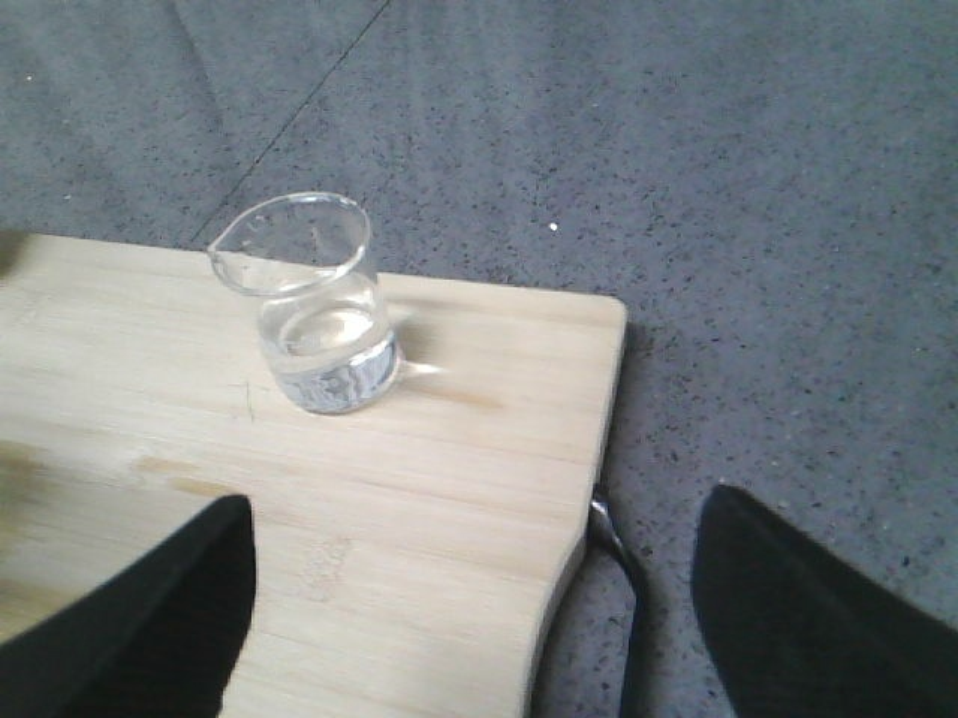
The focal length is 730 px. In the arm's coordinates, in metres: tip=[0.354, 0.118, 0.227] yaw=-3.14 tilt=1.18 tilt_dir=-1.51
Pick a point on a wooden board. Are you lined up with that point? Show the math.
Wooden board: at (421, 516)
Spot straight below the gripper: below the picture
Offset right in the picture ~ -0.032 m
Offset up in the picture ~ 0.062 m
Picture right, in the arm's axes = (cos(yaw), sin(yaw)) = (cos(-3.14), sin(-3.14)) = (-1.000, -0.002)
Picture up, in the arm's axes = (-sin(yaw), cos(yaw)) = (0.002, -1.000)
Move = offset right * picture right + offset up * picture up = -0.032 * (-1.000, -0.002) + 0.062 * (0.002, -1.000) = (0.032, -0.062) m
Target = tip + move = (0.354, 0.118) + (0.032, -0.062) = (0.386, 0.056) m
Length of the move = sqrt(0.032**2 + (-0.062)**2) = 0.070 m
Lined up (within 0.02 m)? 0.070 >= 0.02, so no
